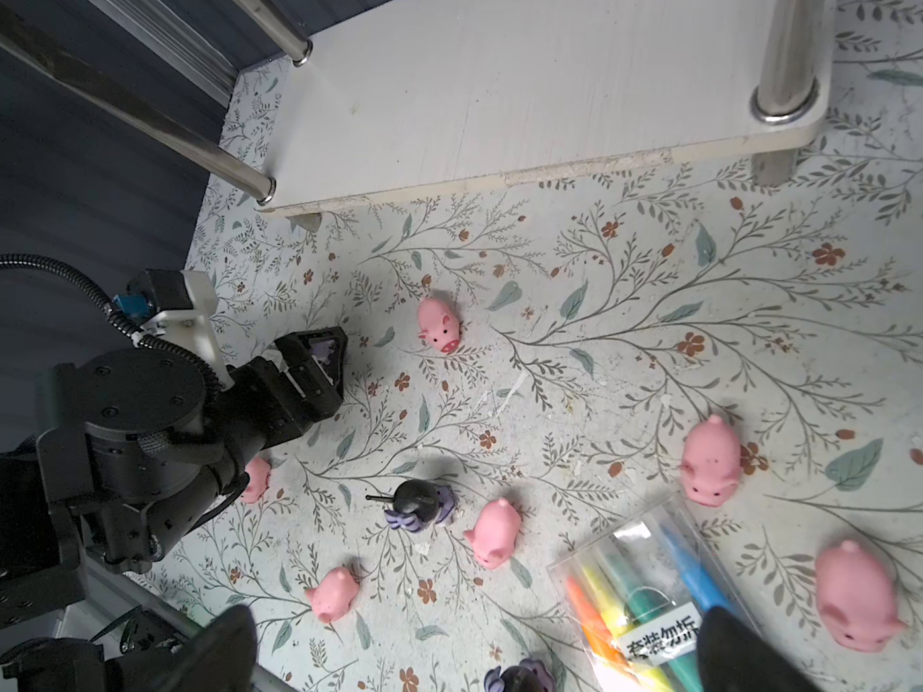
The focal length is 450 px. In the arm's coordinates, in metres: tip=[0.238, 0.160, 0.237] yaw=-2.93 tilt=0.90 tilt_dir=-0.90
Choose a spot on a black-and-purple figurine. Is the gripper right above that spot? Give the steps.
Black-and-purple figurine: pixel (520, 690)
Going straight down, the gripper lands at: (641, 560)
Offset right in the image ≈ -0.070 m
Offset up in the image ≈ -0.066 m
Image right, in the arm's axes = (cos(yaw), sin(yaw)) = (cos(-2.93), sin(-2.93)) = (-0.978, -0.210)
Image up, in the arm's axes = (-sin(yaw), cos(yaw)) = (0.210, -0.978)
Move = offset right · image right + offset up · image up = -0.070 · (-0.978, -0.210) + (-0.066) · (0.210, -0.978) = (0.055, 0.079) m
Target = tip + move = (0.238, 0.160) + (0.055, 0.079) = (0.293, 0.239) m
Length of the move = √(0.055² + 0.079²) = 0.096 m
Lined up (within 0.02 m)? 0.096 ≥ 0.02, so no
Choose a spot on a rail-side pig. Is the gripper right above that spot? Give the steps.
Rail-side pig: pixel (855, 585)
Going straight down, the gripper lands at: (641, 560)
Offset right in the image ≈ 0.100 m
Offset up in the image ≈ -0.008 m
Image right, in the arm's axes = (cos(yaw), sin(yaw)) = (cos(-2.93), sin(-2.93)) = (-0.978, -0.210)
Image up, in the arm's axes = (-sin(yaw), cos(yaw)) = (0.210, -0.978)
Move = offset right · image right + offset up · image up = 0.100 · (-0.978, -0.210) + (-0.008) · (0.210, -0.978) = (-0.099, -0.013) m
Target = tip + move = (0.238, 0.160) + (-0.099, -0.013) = (0.139, 0.147) m
Length of the move = √((-0.099)² + (-0.013)²) = 0.100 m
Lined up (within 0.02 m)? 0.100 ≥ 0.02, so no
